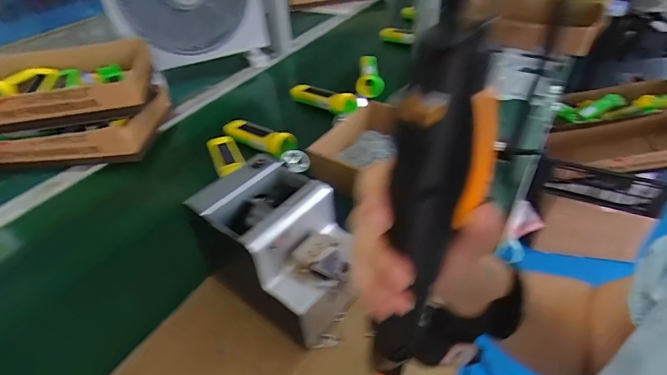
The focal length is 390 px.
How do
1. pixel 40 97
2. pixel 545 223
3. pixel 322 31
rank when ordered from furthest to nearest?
1. pixel 322 31
2. pixel 545 223
3. pixel 40 97

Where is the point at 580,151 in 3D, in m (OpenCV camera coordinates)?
(0.822, -0.121, 1.303)

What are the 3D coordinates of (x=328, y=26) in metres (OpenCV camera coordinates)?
(-0.020, -0.600, 1.453)

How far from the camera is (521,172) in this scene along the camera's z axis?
67.9cm

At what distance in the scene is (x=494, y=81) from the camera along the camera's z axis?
38.38 inches

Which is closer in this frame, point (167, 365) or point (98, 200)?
point (167, 365)

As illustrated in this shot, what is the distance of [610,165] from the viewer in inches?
45.49

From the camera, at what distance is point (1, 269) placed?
0.82 m

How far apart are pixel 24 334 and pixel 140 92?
57.1 cm

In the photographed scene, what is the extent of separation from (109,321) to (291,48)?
2.855 ft

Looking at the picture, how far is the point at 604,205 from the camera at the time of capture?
1.22m

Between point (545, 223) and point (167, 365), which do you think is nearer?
point (167, 365)

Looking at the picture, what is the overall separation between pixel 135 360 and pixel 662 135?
1562 mm

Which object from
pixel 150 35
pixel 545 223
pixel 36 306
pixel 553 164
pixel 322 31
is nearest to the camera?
pixel 36 306

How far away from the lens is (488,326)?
0.30 metres

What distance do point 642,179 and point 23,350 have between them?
1.64 m

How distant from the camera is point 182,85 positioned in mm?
1031

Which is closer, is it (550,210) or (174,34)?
(174,34)

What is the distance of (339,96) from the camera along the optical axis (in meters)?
0.86

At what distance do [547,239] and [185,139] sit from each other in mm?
1269

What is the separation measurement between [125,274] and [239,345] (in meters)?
0.62

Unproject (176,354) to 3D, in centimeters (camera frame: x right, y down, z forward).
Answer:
(-19.0, 20.2, 47.1)

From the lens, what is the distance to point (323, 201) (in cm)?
46.9
